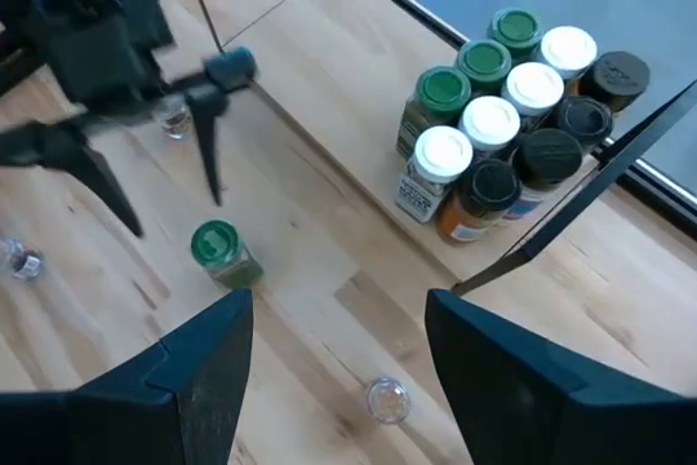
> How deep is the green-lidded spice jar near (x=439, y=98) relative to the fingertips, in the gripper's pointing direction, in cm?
26.7 centimeters
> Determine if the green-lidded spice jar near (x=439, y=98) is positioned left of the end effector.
No
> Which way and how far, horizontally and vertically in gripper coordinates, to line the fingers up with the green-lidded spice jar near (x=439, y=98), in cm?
10.2 centimeters right, 4.0 centimeters up
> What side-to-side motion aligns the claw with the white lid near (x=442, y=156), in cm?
9.9 centimeters right
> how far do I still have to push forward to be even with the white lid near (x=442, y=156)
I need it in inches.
9.2 inches
